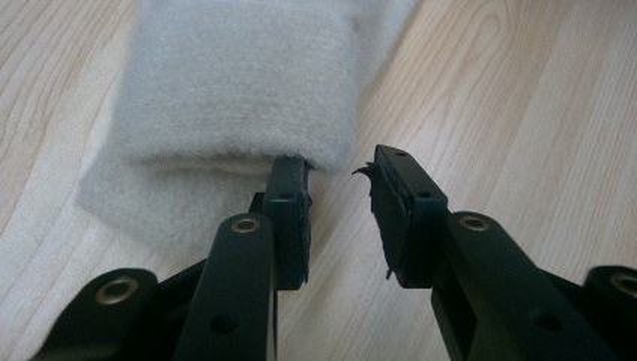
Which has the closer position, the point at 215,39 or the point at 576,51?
the point at 215,39

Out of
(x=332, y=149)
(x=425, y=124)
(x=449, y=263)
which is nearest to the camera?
(x=449, y=263)

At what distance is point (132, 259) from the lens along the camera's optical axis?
12.3 centimetres

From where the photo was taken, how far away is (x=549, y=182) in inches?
6.06

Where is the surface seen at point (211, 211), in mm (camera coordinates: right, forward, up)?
(-36, 109, -10)

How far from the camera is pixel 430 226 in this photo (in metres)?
0.08

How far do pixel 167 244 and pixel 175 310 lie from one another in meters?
0.06

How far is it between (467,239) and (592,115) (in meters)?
0.15

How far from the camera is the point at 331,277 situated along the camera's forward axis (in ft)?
0.43

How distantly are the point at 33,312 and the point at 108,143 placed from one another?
65 millimetres

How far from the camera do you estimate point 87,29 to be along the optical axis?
13.8cm

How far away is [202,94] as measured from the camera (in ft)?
0.37

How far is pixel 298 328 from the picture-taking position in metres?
0.13

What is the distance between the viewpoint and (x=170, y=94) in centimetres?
11.2

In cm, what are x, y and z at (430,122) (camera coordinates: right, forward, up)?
(5.2, 15.1, 2.7)

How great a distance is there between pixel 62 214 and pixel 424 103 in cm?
15.7

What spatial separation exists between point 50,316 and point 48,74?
9.4 cm

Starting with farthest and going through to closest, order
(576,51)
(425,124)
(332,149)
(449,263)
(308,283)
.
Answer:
(576,51), (425,124), (308,283), (332,149), (449,263)

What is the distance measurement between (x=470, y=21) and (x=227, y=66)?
0.419ft

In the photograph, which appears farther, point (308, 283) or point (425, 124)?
point (425, 124)

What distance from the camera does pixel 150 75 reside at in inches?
4.49

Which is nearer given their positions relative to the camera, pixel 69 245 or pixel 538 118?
pixel 69 245

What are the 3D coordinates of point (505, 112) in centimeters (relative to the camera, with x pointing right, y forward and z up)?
(9.1, 15.8, 3.3)
